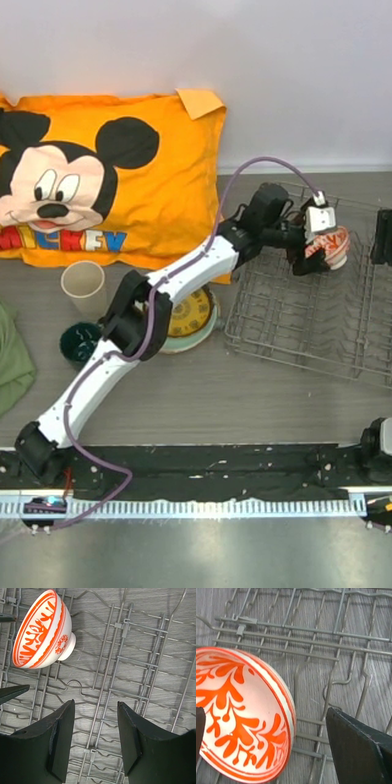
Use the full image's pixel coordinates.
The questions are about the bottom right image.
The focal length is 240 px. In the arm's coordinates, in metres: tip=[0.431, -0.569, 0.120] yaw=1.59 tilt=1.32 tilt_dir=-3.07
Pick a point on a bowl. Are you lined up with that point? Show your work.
Bowl: pixel (235, 714)
Spot straight below the gripper: (279, 734)
Gap right in the picture ~ -0.046 m
Gap up in the picture ~ 0.025 m
Picture right, in the arm's axes = (cos(yaw), sin(yaw)) = (cos(1.59), sin(1.59)) = (-0.019, 1.000)
Picture up, in the arm's axes = (-sin(yaw), cos(yaw)) = (-1.000, -0.019)
Move = gap right * picture right + gap up * picture up = -0.046 * (-0.019, 1.000) + 0.025 * (-1.000, -0.019) = (-0.024, -0.046) m
Target = tip + move = (0.431, -0.569) + (-0.024, -0.046) = (0.407, -0.615) m
Distance to move = sqrt((-0.024)**2 + (-0.046)**2) = 0.052 m
Lined up (within 0.02 m)? 0.052 >= 0.02, so no
